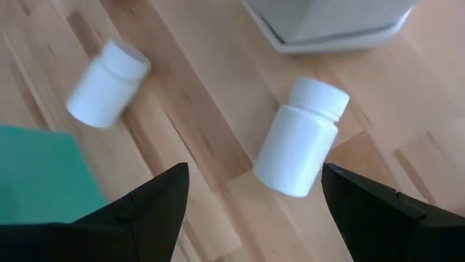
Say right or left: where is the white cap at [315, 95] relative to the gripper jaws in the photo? Right
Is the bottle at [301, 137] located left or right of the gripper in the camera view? Right
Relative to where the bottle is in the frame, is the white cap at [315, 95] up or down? Up
